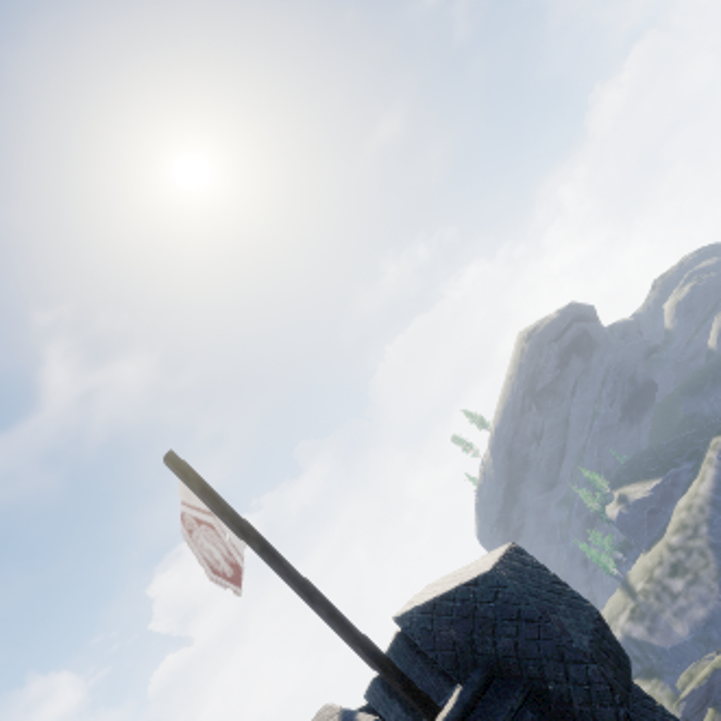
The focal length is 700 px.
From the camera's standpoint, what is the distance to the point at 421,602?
26.5 ft

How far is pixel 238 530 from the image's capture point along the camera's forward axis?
9362mm

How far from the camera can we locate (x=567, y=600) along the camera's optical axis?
27.2 ft

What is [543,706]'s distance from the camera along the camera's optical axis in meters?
7.55

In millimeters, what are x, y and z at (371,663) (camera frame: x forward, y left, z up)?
(8699, -78, -3598)

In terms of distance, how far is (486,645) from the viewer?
7.77 metres

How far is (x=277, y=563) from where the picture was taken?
919 centimetres

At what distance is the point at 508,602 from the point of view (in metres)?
7.69

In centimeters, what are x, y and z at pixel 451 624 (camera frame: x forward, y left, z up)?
(791, -95, -283)

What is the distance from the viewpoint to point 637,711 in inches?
302

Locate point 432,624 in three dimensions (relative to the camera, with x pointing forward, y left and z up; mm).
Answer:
(7990, -741, -2868)

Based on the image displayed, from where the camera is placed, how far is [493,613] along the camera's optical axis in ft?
25.4
